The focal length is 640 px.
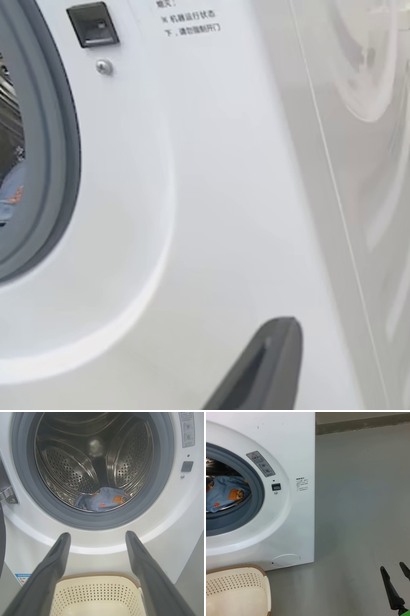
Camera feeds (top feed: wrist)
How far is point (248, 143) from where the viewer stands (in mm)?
346

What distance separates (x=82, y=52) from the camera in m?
0.377

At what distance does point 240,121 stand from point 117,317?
0.635ft

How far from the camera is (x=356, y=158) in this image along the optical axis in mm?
440

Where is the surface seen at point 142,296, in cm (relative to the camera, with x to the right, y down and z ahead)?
(-3.8, 5.9, 44.3)

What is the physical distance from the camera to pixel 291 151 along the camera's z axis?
341 mm

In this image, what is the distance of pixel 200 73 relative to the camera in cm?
33.6

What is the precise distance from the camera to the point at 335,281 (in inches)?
15.09

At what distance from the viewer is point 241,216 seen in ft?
1.222

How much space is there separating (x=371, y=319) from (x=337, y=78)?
0.175 meters

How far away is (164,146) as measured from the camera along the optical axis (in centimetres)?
38.4

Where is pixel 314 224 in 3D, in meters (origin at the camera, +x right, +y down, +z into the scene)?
(0.060, 0.011, 0.362)

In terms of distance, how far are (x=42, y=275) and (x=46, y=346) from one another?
68 millimetres

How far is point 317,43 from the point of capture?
0.382 meters

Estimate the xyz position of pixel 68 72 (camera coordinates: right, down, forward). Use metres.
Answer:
(-0.070, -0.072, 0.387)
